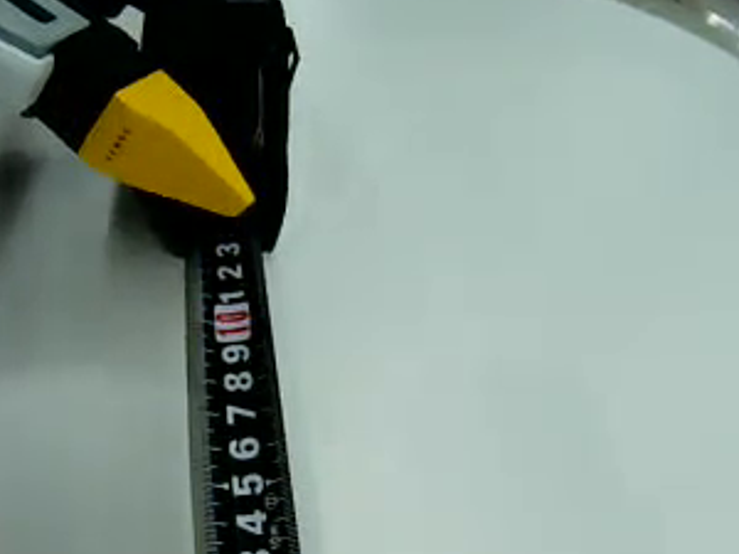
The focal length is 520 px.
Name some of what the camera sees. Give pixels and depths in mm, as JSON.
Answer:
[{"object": "tape measure", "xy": [247, 38], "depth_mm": 142}]

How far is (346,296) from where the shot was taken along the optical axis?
0.168 meters

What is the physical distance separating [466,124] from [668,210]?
0.109 metres

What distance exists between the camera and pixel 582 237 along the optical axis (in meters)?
0.205

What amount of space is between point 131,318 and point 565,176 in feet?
0.625

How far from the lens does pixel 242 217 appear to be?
167 millimetres

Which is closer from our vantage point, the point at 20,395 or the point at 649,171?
the point at 20,395

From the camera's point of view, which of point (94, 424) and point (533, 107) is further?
point (533, 107)

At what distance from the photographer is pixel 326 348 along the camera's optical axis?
15.6cm

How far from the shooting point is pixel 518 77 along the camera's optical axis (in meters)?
0.273

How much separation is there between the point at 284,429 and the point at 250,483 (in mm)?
17

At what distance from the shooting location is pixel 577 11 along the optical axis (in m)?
0.373

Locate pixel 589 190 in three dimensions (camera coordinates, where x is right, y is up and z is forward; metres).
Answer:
(0.102, 0.043, 0.225)

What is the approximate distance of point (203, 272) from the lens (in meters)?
0.155

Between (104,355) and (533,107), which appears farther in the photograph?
(533,107)

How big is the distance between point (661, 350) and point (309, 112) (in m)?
0.173

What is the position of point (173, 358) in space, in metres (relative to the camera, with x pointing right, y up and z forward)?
(-0.058, -0.023, 0.146)

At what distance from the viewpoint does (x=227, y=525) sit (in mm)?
109
